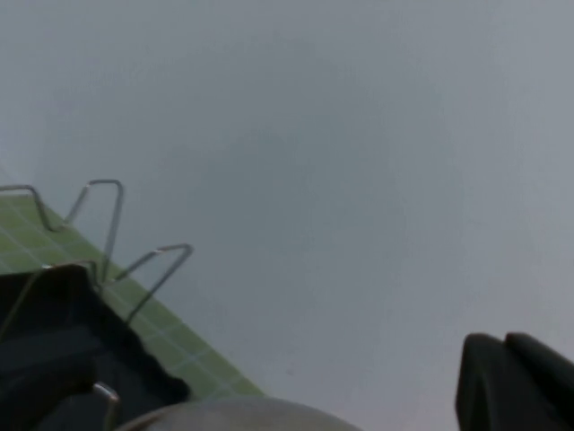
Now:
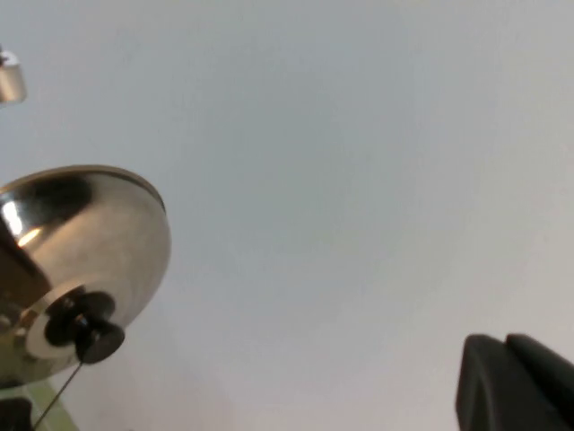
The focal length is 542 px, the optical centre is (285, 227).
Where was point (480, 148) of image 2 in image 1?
out of view
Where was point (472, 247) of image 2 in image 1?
out of view
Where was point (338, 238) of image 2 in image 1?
out of view
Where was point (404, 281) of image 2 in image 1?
out of view
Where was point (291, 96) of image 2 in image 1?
out of view
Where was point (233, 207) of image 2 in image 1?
out of view
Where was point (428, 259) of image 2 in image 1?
out of view
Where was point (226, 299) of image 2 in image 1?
[242, 79]
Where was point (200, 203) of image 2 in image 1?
out of view
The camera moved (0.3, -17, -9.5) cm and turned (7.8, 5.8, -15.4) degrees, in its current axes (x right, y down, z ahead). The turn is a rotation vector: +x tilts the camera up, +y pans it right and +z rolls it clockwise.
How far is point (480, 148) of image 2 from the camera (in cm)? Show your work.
Match in image 1: out of view, so can't triangulate
Depth by eye ≈ 53.2 cm
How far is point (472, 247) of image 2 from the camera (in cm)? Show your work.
Match in image 1: out of view, so can't triangulate
Depth by eye ≈ 53.4 cm
